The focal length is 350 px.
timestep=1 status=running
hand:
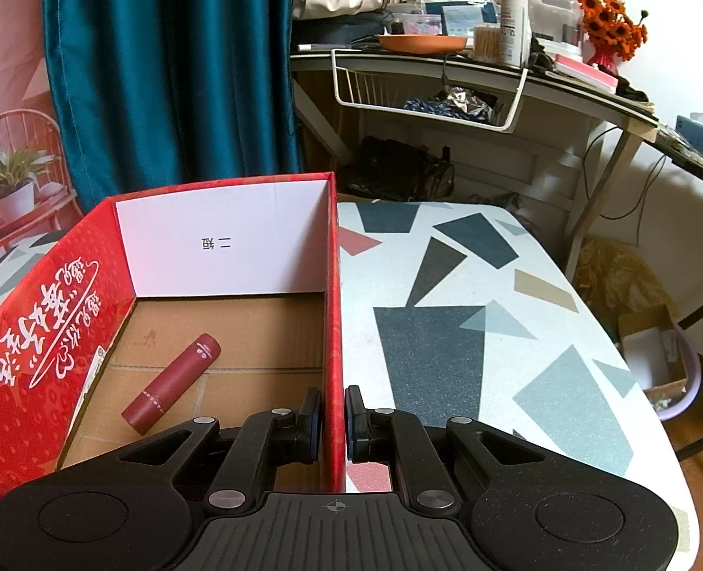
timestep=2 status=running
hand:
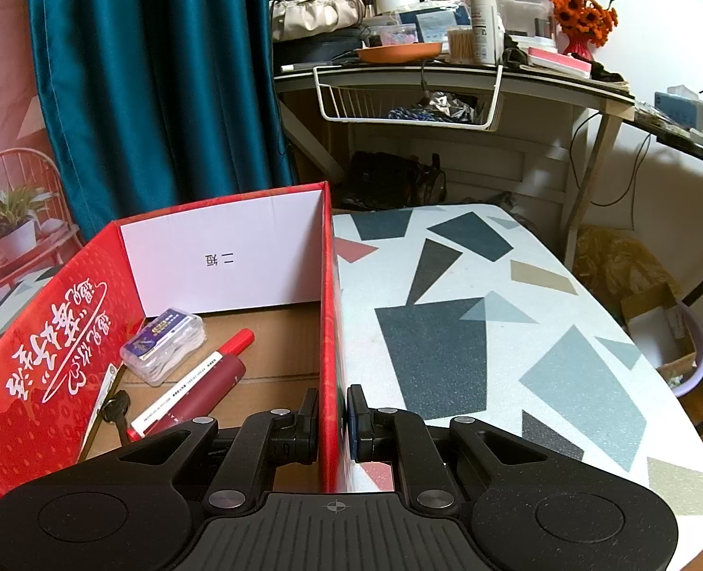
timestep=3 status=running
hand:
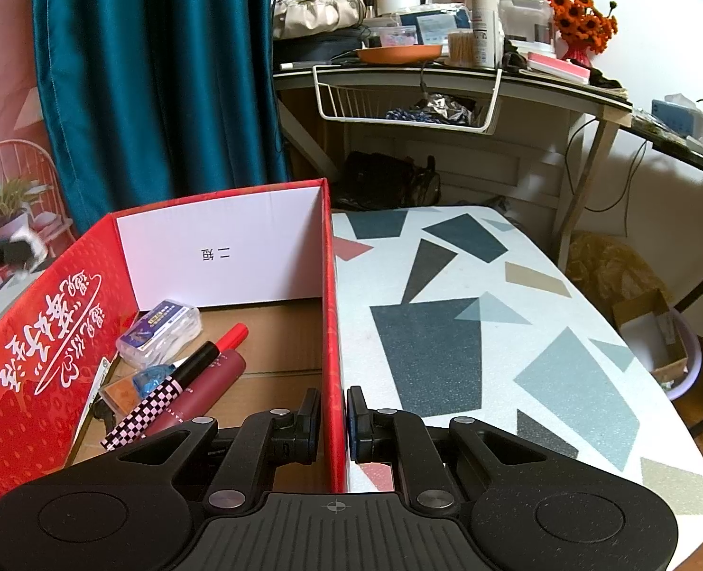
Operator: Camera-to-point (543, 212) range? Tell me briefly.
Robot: Approximately 107.1 centimeters.
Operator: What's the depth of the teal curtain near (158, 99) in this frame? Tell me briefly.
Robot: 48.6 centimeters or so.
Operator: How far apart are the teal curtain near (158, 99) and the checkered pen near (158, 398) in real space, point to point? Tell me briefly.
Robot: About 51.9 centimeters, straight-line.
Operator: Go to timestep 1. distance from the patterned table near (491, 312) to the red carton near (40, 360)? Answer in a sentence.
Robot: It's about 42.0 centimeters.
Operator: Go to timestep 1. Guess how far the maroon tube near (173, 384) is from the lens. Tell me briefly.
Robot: Somewhere near 24.6 centimeters.
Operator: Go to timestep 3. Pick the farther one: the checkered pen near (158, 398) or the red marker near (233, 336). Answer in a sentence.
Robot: The red marker is the more distant one.
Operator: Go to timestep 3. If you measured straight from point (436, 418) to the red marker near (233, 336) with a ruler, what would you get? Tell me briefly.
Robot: Approximately 18.7 centimeters.
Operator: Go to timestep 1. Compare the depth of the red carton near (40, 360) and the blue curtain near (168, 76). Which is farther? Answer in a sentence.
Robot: The blue curtain is the more distant one.
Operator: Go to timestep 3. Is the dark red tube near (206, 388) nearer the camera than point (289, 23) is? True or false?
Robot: True.
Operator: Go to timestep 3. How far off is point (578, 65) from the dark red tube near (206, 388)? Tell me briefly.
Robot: Best guess: 110.3 centimeters.
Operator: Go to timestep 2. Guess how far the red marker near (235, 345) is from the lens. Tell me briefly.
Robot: 30.5 centimeters or so.
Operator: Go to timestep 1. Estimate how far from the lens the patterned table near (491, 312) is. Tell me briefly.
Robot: 36.1 centimeters, roughly.
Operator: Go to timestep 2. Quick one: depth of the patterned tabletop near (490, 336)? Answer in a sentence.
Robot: The camera is 32.2 centimeters from the patterned tabletop near (490, 336).
